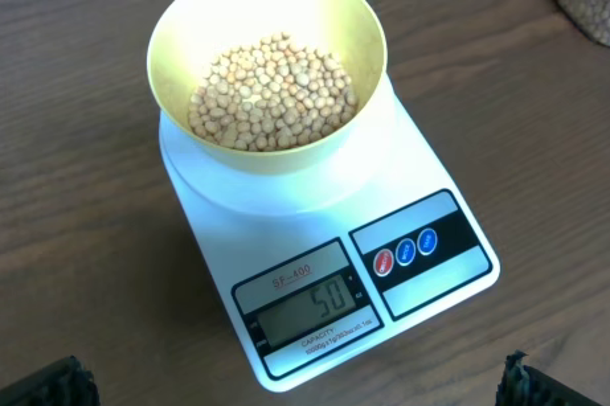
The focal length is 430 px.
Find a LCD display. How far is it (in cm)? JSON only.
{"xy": [310, 307], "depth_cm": 23.4}
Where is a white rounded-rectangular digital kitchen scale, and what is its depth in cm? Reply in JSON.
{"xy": [435, 286], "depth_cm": 24.1}
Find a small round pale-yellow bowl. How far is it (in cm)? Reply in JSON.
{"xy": [365, 66], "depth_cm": 23.3}
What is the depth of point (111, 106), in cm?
30.0
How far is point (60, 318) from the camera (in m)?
0.25
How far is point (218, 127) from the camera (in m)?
0.23
